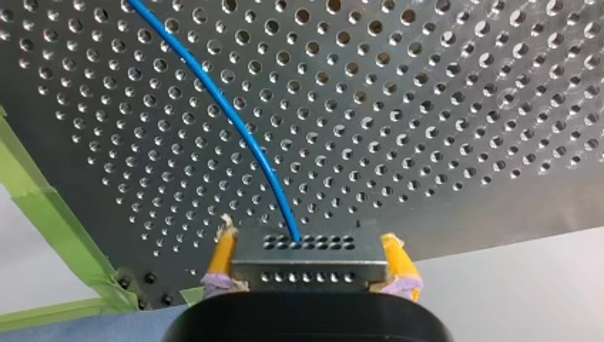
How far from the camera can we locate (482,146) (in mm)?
300

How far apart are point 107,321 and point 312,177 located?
0.31m

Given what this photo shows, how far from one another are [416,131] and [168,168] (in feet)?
0.61

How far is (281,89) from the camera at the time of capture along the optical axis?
28.8 cm

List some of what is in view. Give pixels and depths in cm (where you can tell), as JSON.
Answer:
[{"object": "thin blue cable", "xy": [235, 120]}, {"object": "perforated metal table", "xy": [462, 107], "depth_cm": 28.5}, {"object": "grey perforated metal connector block", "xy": [304, 260], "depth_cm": 10.9}]

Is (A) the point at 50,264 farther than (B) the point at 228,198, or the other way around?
(A) the point at 50,264

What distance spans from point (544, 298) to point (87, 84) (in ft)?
1.36

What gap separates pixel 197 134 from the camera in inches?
12.31

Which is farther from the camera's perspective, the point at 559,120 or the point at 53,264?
the point at 53,264

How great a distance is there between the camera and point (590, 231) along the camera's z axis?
13.20 inches

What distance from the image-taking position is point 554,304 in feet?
1.28

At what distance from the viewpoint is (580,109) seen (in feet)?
0.92

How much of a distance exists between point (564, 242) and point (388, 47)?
218mm

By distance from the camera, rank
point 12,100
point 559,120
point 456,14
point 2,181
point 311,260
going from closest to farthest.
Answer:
point 311,260
point 456,14
point 559,120
point 12,100
point 2,181

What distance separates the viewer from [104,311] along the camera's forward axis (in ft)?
1.48

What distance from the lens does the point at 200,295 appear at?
1.355 feet

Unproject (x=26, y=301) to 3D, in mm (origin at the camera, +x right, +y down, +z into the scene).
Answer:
(-288, 123, 447)

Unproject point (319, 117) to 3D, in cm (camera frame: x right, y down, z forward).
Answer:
(1.1, -4.6, 29.8)
